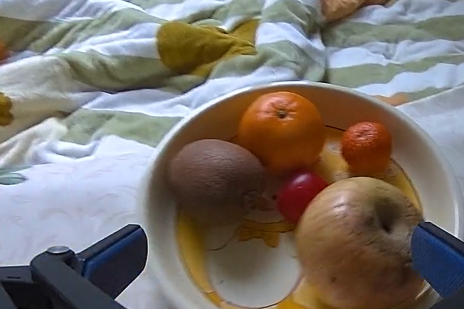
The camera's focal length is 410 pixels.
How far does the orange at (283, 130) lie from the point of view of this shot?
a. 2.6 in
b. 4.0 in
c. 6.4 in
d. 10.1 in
d
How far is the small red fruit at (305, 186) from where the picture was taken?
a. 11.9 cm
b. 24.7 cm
b
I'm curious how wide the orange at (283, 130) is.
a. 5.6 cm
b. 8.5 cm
a
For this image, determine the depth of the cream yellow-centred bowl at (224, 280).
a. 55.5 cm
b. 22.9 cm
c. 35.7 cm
b
